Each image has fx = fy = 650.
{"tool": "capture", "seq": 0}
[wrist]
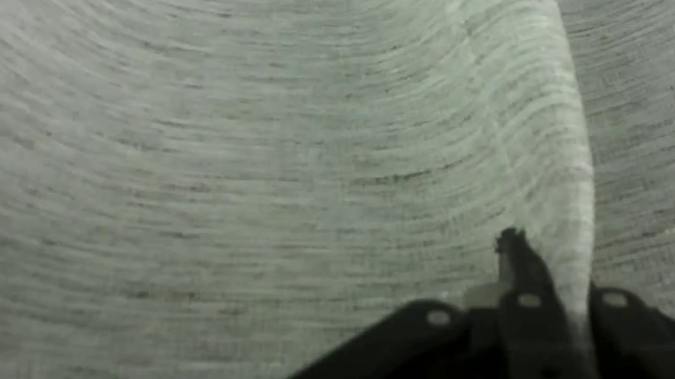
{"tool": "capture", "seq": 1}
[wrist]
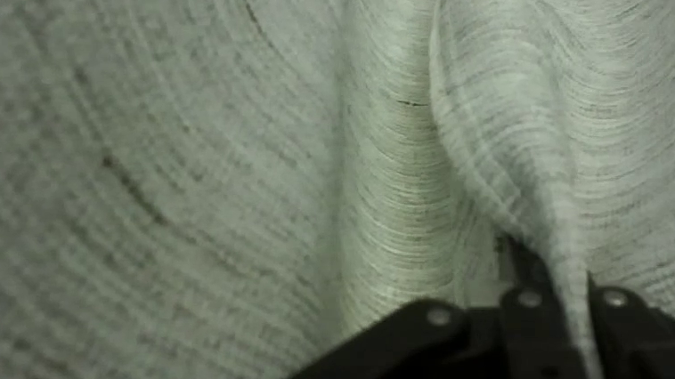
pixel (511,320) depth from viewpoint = 11.7 centimeters
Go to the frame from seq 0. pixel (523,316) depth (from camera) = 12.0 centimeters
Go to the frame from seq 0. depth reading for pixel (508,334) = 11.1 centimeters
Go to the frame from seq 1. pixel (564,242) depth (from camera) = 13.7 centimeters
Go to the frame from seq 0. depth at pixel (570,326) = 12.3 centimeters
